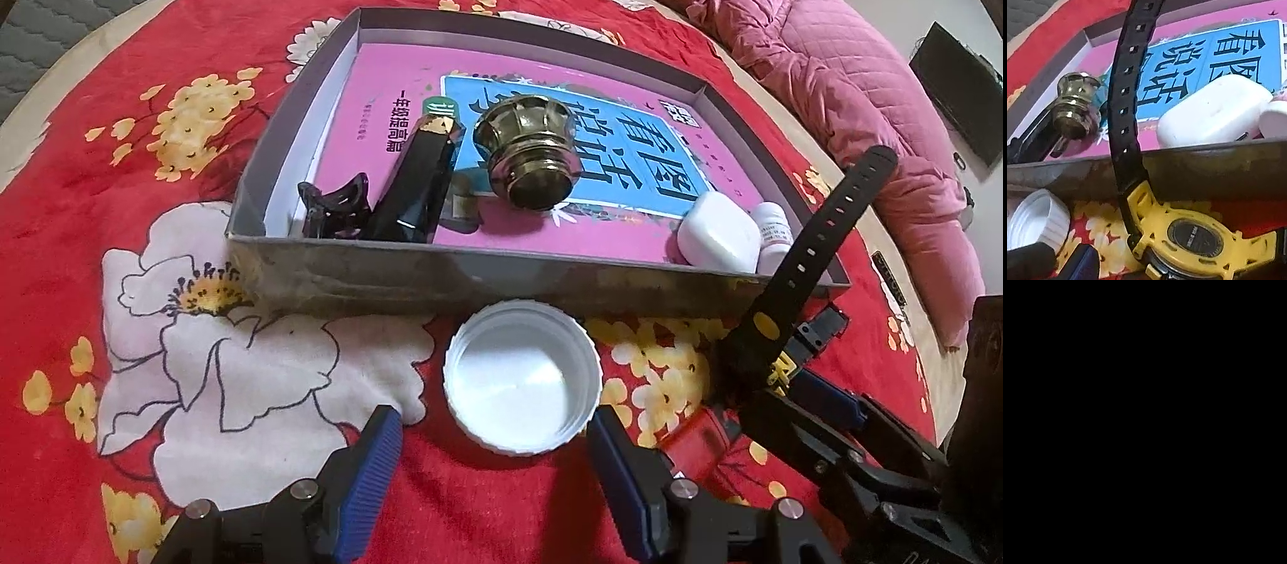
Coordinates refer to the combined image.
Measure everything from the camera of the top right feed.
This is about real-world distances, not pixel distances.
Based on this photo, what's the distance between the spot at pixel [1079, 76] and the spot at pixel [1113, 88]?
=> 11.6 cm
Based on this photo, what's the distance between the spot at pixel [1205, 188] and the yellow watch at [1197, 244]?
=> 2.9 cm
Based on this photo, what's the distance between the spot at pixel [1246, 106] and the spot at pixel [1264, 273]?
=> 7.4 cm
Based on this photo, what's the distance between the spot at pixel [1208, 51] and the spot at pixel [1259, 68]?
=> 5.7 cm
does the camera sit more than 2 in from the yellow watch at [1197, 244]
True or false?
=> true
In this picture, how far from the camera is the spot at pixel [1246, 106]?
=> About 13.4 cm from the camera.
